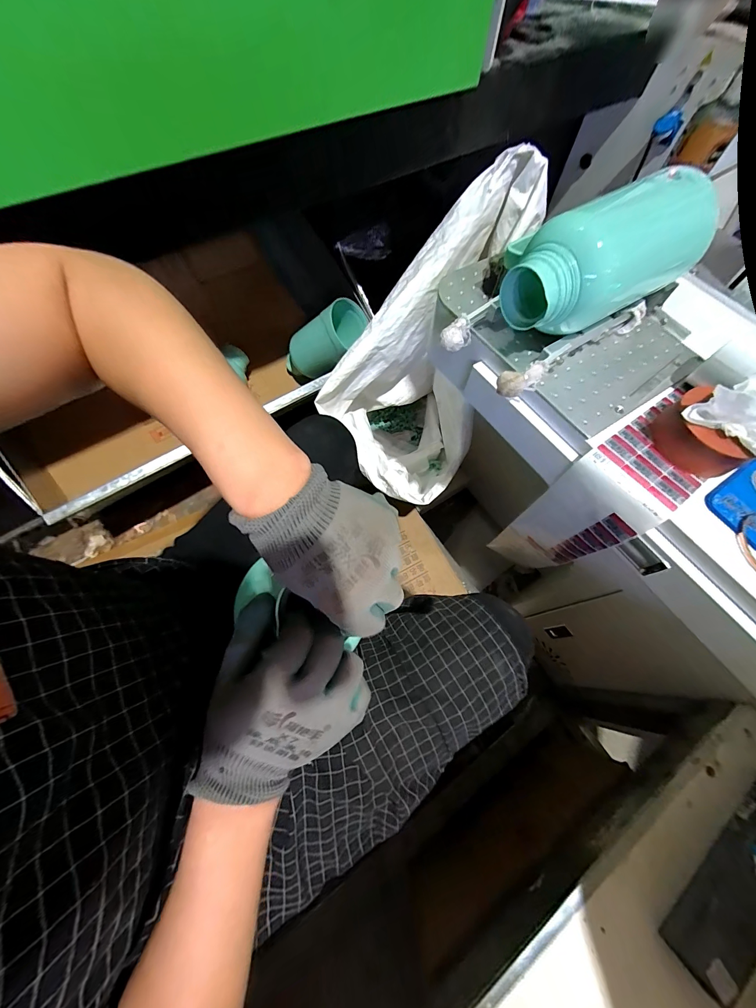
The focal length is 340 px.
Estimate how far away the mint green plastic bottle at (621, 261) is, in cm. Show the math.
Opposite edges: (499, 309), (717, 197)
Real size ~ 29.4 cm
Apparent size = sqrt((717 - 499)**2 + (309 - 197)**2) = 245 px
Depth = focal length * real size / apparent size = 340 * 29.4 / 245 = 40.8 cm
